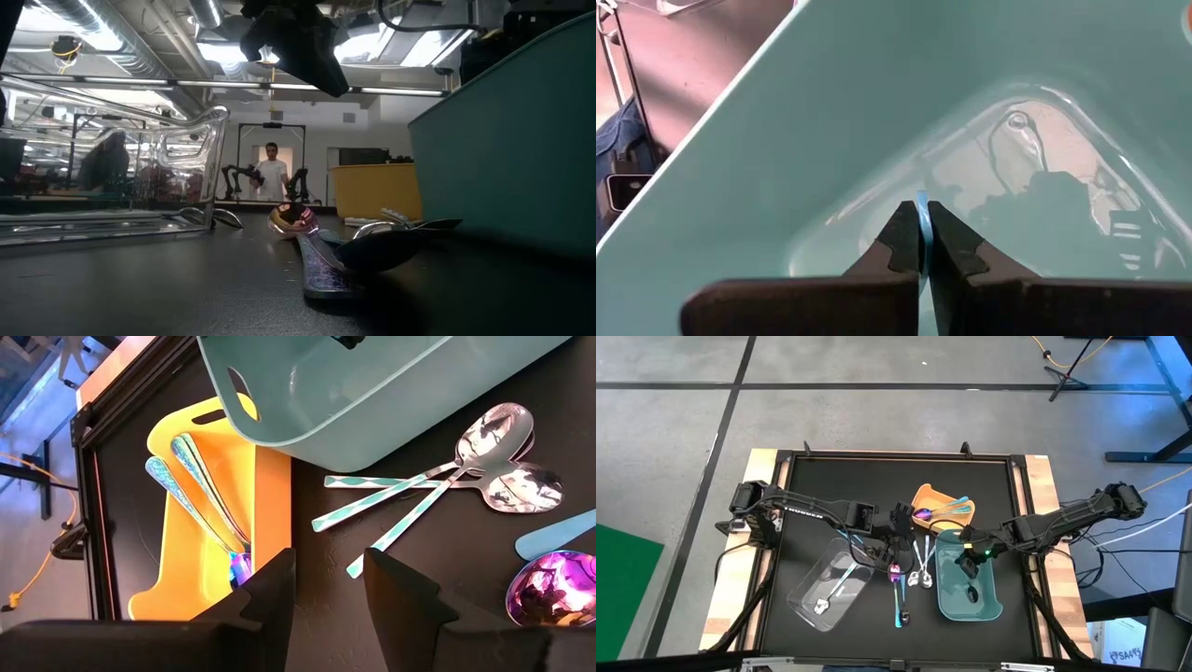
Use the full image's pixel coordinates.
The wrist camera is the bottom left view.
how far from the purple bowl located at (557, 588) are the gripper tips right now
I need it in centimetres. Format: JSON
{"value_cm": 15.4}
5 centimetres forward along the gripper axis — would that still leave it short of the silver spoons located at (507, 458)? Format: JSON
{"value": true}
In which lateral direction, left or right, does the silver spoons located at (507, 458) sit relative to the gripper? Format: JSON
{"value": "right"}
